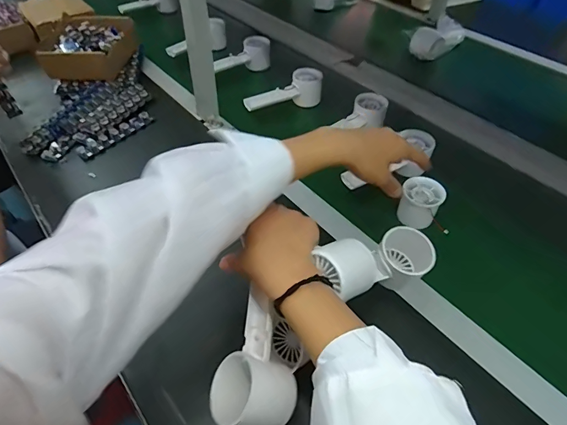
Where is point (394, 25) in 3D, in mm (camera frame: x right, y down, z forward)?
(337, -567, 1163)

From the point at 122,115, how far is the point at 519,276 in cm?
83.7

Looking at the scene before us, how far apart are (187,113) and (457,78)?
617mm

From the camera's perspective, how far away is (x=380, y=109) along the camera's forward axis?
0.67 metres

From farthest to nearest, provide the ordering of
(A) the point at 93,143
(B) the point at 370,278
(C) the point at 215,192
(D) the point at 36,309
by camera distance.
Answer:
(A) the point at 93,143 > (B) the point at 370,278 > (C) the point at 215,192 > (D) the point at 36,309

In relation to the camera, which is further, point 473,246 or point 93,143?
point 473,246

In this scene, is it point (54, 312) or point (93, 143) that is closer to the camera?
point (54, 312)

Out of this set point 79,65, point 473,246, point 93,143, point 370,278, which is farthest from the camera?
point 473,246

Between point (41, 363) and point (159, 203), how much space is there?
0.407ft

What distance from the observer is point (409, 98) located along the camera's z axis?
0.83 m

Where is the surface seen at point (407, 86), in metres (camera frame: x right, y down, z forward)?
(0.273, -0.278, 0.851)

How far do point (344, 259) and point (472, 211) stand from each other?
60.7 cm

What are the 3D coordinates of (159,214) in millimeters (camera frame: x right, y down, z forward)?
(-92, 1, 286)

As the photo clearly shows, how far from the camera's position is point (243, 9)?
5.076 feet

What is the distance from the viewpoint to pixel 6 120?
2.325ft

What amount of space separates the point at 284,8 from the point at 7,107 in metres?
1.44

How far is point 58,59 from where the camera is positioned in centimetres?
72.3

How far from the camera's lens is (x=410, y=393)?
0.760ft

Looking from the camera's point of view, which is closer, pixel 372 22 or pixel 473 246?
pixel 473 246

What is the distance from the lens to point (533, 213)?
0.78 metres

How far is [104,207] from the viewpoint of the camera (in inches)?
11.04

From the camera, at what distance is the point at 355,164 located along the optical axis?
394 millimetres

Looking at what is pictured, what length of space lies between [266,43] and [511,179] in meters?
0.60
